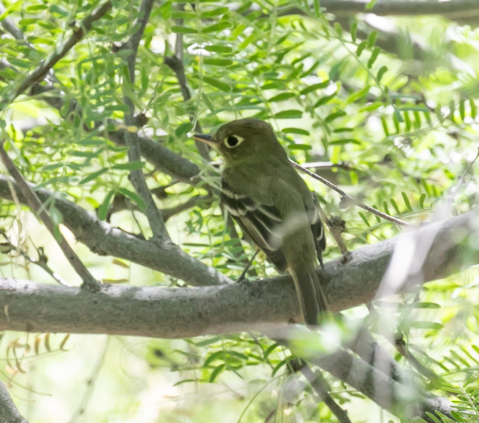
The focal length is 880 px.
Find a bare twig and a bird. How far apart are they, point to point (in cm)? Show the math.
Bare twig: pixel (183, 85), depth ~ 45.3 cm
Bird: pixel (273, 206), depth ~ 49.3 cm
Offset in the image plane ~ 7.8 cm
Depth offset = 49.3 - 45.3 = 4.0 cm
Straight-line distance = sqrt(offset in the image plane**2 + depth offset**2) = sqrt(7.8**2 + 4.0**2) = 8.8 cm
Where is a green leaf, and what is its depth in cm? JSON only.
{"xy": [56, 221], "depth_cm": 35.8}
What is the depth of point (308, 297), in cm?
40.2
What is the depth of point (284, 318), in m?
0.406
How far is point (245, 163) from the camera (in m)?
0.543
